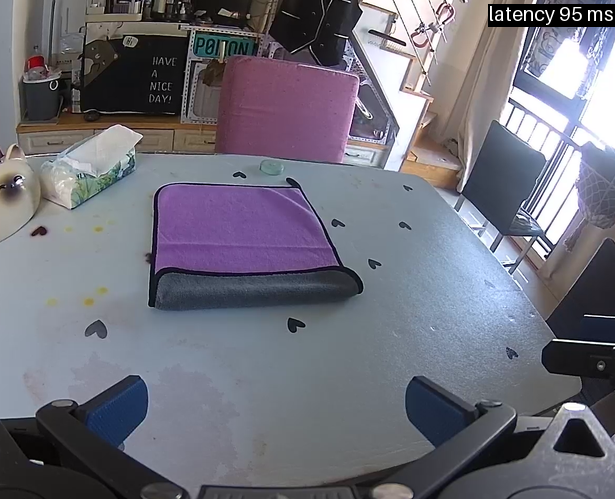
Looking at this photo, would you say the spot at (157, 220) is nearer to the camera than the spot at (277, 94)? yes
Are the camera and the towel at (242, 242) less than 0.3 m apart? no
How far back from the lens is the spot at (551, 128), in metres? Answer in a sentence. It's 2.4 m away.
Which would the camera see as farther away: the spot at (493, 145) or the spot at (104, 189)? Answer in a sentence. The spot at (493, 145) is more distant.
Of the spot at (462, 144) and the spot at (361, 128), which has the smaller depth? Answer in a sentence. The spot at (361, 128) is closer.
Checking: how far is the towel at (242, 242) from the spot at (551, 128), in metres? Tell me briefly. Straight line: 2.8 m.
